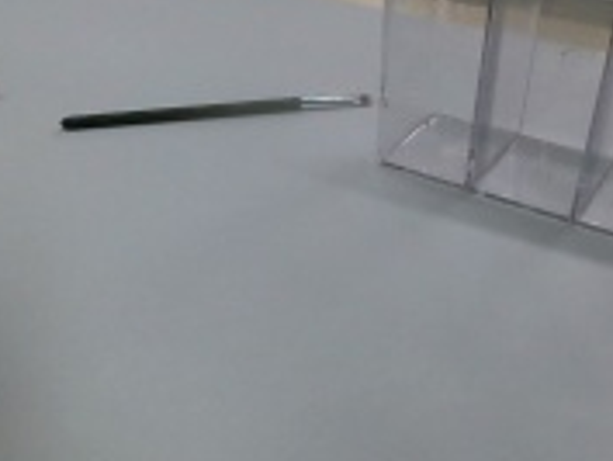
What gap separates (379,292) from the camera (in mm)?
252

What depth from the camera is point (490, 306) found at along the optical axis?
24.7cm

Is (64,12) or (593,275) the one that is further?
(64,12)

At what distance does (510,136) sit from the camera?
28.0 cm

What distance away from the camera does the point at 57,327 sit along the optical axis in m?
0.24

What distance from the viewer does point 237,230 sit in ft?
0.93

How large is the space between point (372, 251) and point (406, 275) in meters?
0.02

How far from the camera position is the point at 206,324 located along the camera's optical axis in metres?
0.24

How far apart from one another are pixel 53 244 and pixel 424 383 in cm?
14.5

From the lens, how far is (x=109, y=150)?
333 mm

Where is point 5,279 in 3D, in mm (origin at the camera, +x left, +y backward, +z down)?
(106, -258, 17)

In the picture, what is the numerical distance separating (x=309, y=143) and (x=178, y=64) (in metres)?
0.12

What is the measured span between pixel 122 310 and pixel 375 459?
98 mm

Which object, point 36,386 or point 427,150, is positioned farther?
point 427,150

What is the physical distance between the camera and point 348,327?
0.24m

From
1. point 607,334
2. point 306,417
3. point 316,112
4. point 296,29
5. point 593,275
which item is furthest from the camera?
point 296,29

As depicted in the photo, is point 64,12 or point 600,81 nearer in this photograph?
point 600,81

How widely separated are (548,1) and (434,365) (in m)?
0.12

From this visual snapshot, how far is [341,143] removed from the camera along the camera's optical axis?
0.34m

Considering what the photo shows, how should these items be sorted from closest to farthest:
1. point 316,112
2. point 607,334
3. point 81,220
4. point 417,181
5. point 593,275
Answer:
point 607,334
point 593,275
point 81,220
point 417,181
point 316,112

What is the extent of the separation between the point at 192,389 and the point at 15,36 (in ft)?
1.06

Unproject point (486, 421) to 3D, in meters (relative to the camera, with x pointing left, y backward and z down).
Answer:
(-0.049, -0.208, 0.052)

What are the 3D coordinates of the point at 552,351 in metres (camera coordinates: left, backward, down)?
(-0.073, -0.230, 0.036)
